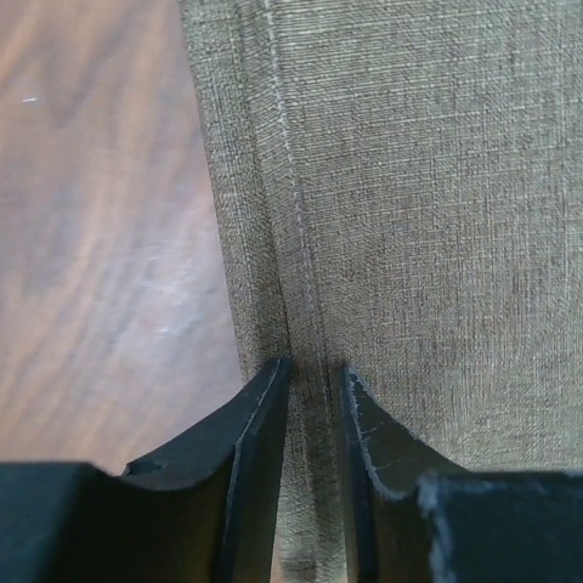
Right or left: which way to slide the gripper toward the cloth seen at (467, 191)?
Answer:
It's right for the cloth seen at (467, 191).
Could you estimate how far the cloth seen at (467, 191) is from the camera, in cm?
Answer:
It's about 13.6 cm away.
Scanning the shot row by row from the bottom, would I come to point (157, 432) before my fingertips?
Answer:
Yes.
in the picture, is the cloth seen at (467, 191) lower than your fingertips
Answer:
No.
